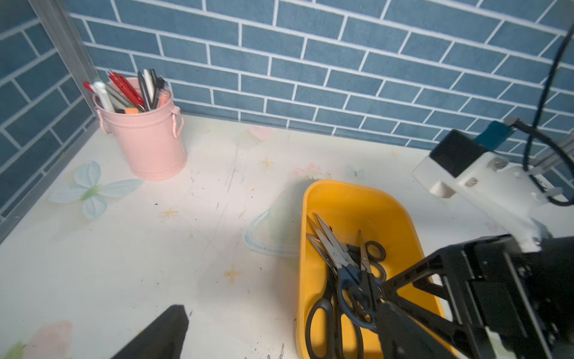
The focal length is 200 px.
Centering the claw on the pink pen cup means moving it 191 millimeters to the left and 28 millimeters up.
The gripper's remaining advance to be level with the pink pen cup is 227 millimeters.
